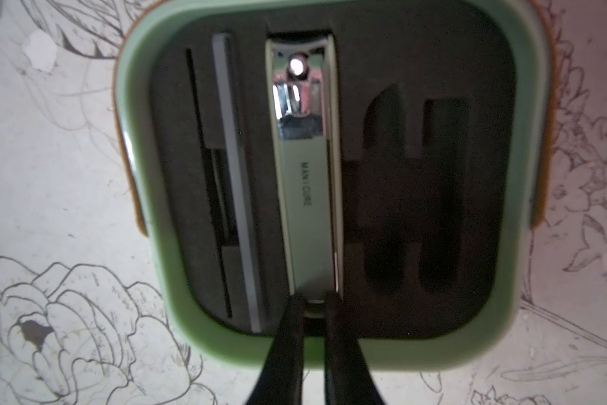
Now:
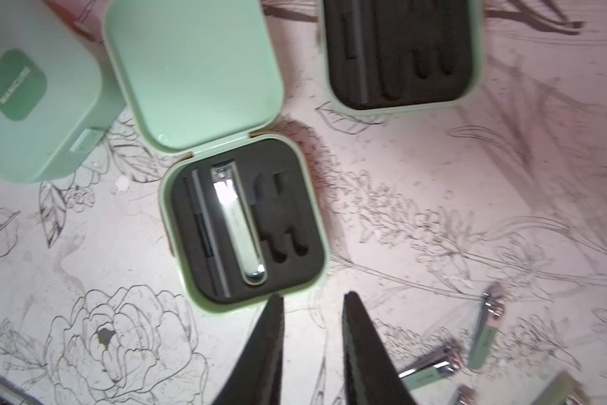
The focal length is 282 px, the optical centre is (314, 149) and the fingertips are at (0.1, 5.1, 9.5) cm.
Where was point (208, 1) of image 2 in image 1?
out of view
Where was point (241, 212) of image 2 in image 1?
[324, 174]
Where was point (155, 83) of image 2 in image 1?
out of view
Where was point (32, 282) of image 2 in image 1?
out of view
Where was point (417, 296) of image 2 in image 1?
out of view
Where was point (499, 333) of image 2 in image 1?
out of view
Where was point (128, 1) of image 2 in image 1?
out of view
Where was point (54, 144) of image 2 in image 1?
out of view
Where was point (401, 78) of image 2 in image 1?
out of view
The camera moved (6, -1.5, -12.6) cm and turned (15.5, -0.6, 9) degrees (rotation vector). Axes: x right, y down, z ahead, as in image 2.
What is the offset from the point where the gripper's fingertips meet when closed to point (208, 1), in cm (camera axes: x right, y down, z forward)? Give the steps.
Match in image 1: out of view, so can't triangulate
Depth by eye: about 19.1 cm
Right of the camera: about -7.1 cm
Down from the camera: about -9.3 cm
Offset = (right, down, depth) - fingertips = (-7.1, -9.3, 19.1) - (0.1, 5.1, 9.5) = (-7.2, -14.4, 9.6) cm
Would closing now pinch that exact spot? no
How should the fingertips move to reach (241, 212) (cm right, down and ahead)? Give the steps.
Match in image 1: (324, 174)
Lens distortion: small
Without the rotation = (324, 174) rotated by (-15.5, 0.6, -9) degrees = (338, 252)
Disparity in x = 338 - 241 = 97 px
Pixels from centre = 338 - 314 = 24 px
Depth = (focal length * move right - pixels from centre * move ahead) / disparity = (282 * 6 - 24 * (-12.6)) / 97 = (1692 - (-302.4)) / 97 = 1994.4 / 97 = 20.6 cm
Right of the camera: about -5.2 cm
Down from the camera: about 4.3 cm
Offset = (right, down, depth) - fingertips = (-5.2, 4.3, 20.6) - (0.1, 5.1, 9.5) = (-5.3, -0.8, 11.1) cm
Would closing now pinch that exact spot? no
